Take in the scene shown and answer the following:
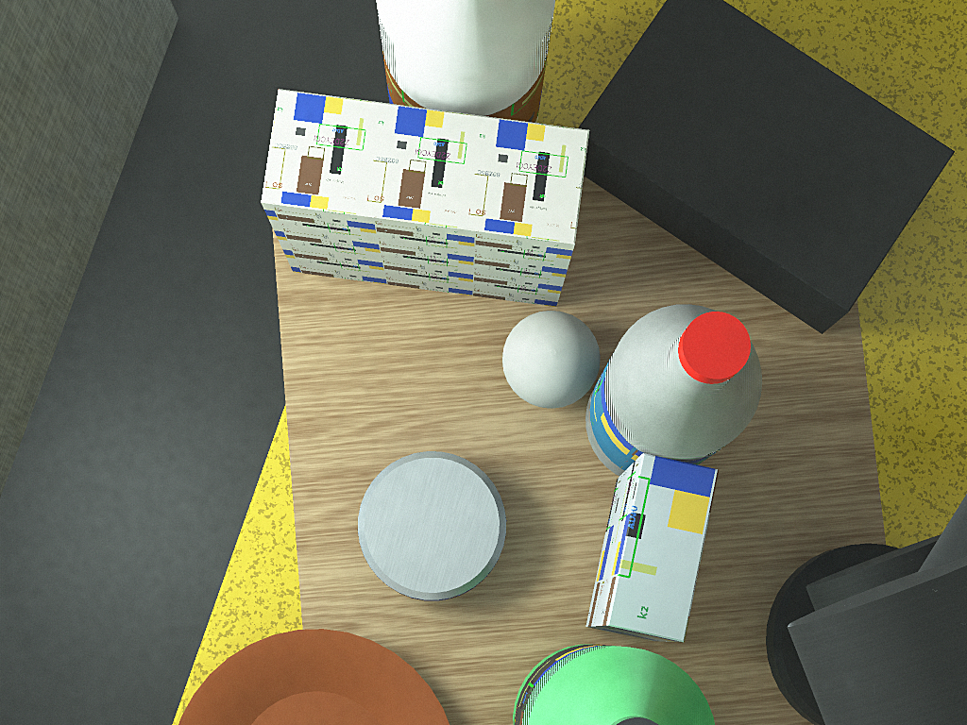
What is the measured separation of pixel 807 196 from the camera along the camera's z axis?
3.544ft

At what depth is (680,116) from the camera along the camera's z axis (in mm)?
1086

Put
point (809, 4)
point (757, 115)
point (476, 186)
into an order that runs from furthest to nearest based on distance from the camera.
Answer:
point (809, 4), point (757, 115), point (476, 186)

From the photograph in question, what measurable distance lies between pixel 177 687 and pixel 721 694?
83.2cm

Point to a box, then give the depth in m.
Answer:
(653, 549), 0.967 m

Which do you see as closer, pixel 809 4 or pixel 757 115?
pixel 757 115

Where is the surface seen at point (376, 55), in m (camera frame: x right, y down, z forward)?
(-0.106, -0.305, 1.914)

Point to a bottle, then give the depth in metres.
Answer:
(674, 388), 0.907 metres

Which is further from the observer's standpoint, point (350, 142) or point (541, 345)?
point (541, 345)

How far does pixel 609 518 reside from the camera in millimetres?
1124

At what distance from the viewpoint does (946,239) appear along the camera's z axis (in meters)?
1.161

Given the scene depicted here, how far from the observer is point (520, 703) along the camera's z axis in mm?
1033

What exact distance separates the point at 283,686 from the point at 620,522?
0.759 ft

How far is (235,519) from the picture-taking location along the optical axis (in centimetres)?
184.9

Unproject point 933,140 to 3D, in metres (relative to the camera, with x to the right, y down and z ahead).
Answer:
(0.253, -0.125, 1.086)

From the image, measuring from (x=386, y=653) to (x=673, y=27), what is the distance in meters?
0.392

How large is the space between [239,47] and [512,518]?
3.003 ft

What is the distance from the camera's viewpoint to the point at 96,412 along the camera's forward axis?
1862 mm

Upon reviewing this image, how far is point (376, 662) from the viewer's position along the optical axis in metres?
1.106
